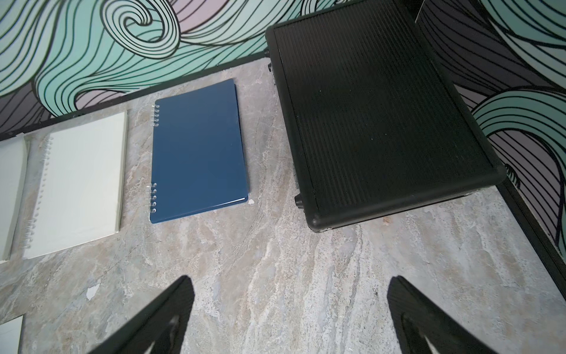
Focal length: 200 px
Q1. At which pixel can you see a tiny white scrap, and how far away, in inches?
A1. <251, 201>, 11.6 in

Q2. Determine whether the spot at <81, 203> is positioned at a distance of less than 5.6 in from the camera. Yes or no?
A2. no

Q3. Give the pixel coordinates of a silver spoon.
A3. The camera can't see the silver spoon from here.

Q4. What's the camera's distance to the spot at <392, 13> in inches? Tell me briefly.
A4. About 11.2 in from the camera.

